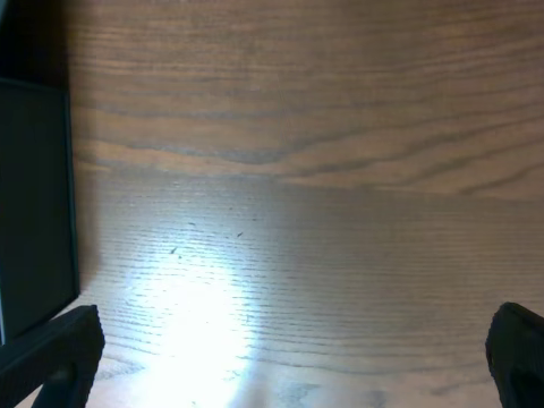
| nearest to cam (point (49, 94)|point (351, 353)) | point (49, 94) |
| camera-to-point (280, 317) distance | 0.321 m |
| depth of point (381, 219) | 0.296 m |
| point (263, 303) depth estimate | 0.320 m |
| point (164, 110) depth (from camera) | 0.295 m |
